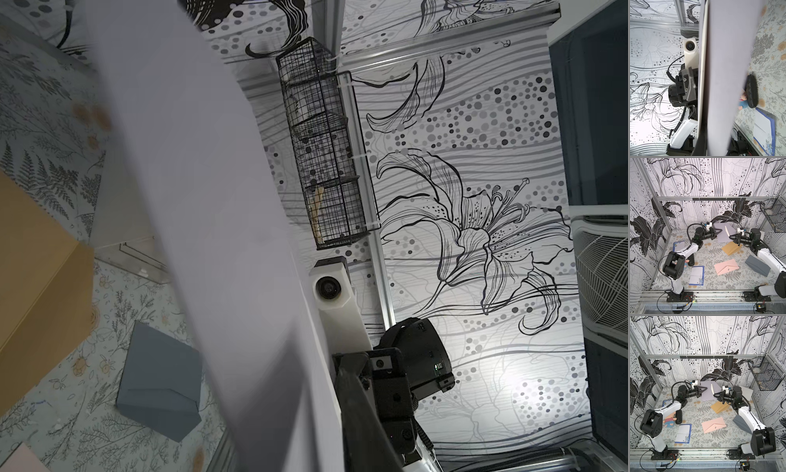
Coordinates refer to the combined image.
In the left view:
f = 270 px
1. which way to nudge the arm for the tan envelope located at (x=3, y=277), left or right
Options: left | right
left
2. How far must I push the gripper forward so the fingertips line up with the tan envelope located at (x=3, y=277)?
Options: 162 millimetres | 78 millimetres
162 millimetres
